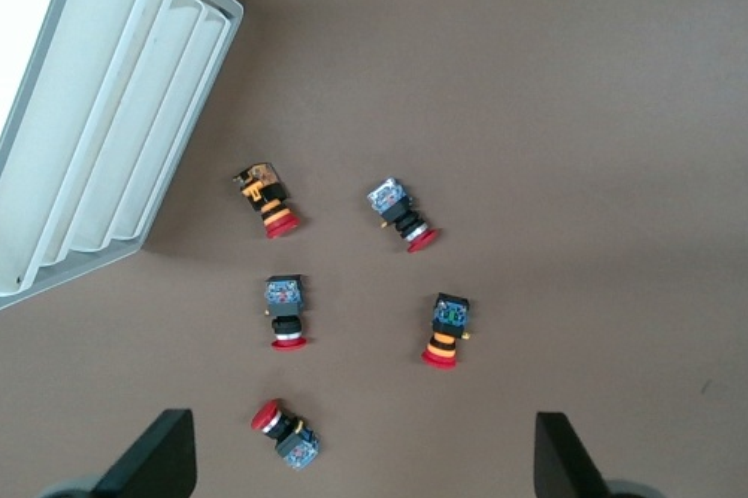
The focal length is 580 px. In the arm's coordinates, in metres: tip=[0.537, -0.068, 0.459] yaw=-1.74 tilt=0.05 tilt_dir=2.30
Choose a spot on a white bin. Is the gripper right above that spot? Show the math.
White bin: at (82, 102)
Going straight down, the gripper lands at: (403, 234)
Offset right in the image: about -0.214 m
Offset up in the image: about 0.122 m
Image right, in the arm's axes = (cos(yaw), sin(yaw)) = (cos(-1.74), sin(-1.74)) = (-0.168, -0.986)
Image up, in the arm's axes = (-sin(yaw), cos(yaw)) = (0.986, -0.168)
Move = offset right * image right + offset up * image up = -0.214 * (-0.168, -0.986) + 0.122 * (0.986, -0.168) = (0.156, 0.191) m
Target = tip + move = (0.537, -0.068) + (0.156, 0.191) = (0.693, 0.123) m
Distance to move = sqrt(0.156^2 + 0.191^2) = 0.247 m
Lined up (within 0.02 m)? 0.247 >= 0.02, so no
